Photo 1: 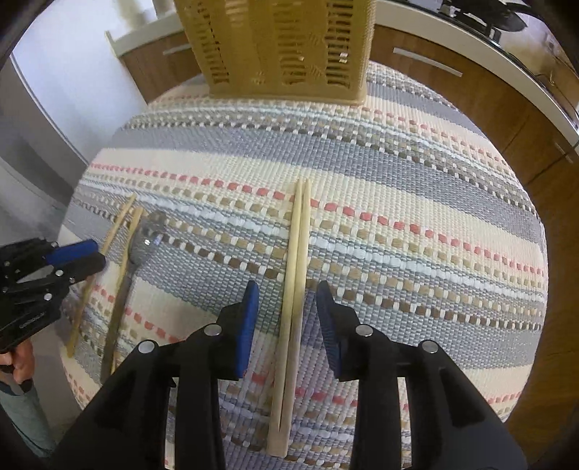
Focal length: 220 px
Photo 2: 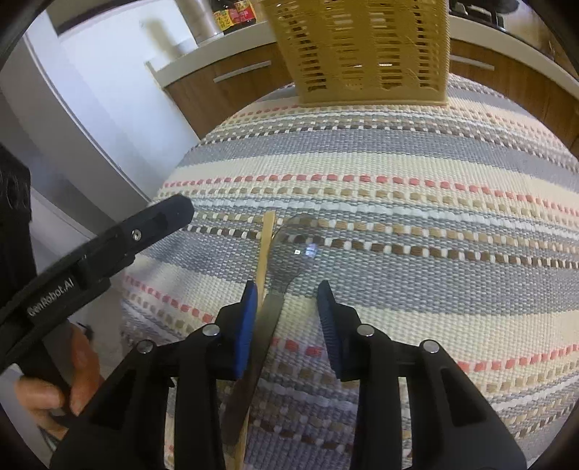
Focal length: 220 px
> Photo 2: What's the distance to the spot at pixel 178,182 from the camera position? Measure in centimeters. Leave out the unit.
23.7
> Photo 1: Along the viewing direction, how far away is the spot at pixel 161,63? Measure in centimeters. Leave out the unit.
33.8
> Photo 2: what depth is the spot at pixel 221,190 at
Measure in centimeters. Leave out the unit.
20.1
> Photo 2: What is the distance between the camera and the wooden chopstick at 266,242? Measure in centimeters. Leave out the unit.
15.6
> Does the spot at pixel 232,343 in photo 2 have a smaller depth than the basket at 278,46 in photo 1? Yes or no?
Yes.
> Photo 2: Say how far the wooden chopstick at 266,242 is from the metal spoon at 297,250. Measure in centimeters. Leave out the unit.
2.4
